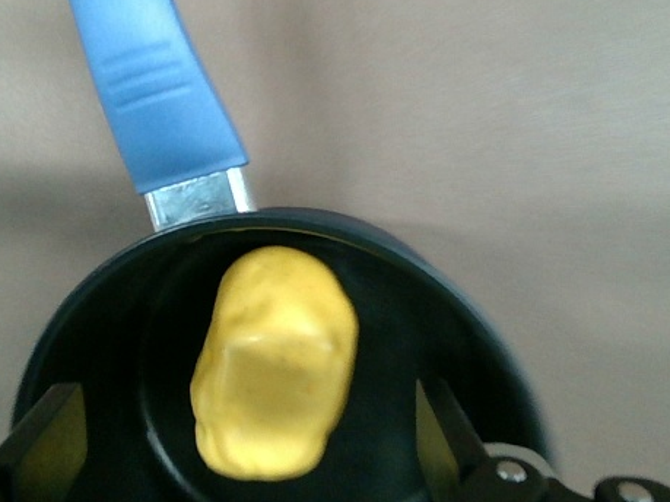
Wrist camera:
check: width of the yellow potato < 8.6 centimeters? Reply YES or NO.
YES.
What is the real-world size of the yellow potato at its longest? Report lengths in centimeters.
7.7 centimeters.
